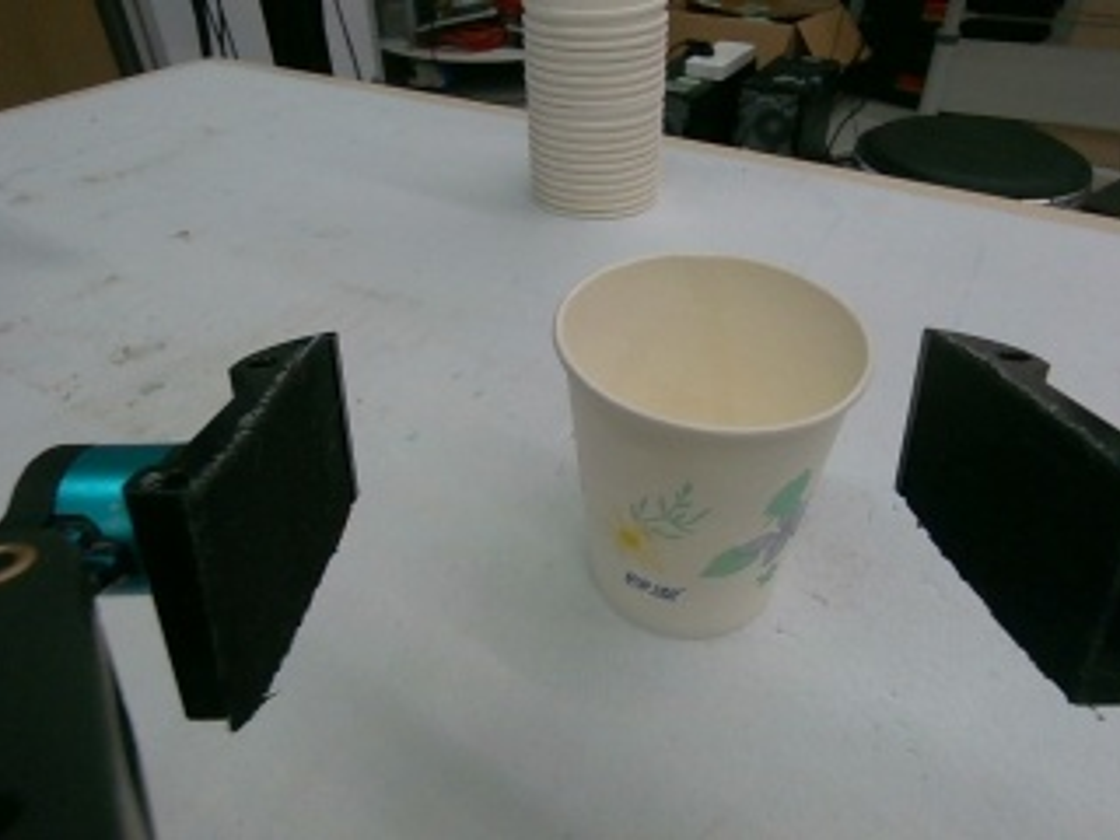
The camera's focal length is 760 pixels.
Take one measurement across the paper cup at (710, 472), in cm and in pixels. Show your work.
Physical size ≈ 9.8 cm
Opposite edges: (710, 257), (710, 635)
Size in the image = 635 - 257 = 378 px
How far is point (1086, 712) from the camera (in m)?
0.18
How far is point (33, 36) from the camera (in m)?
1.65
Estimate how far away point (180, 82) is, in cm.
62.7
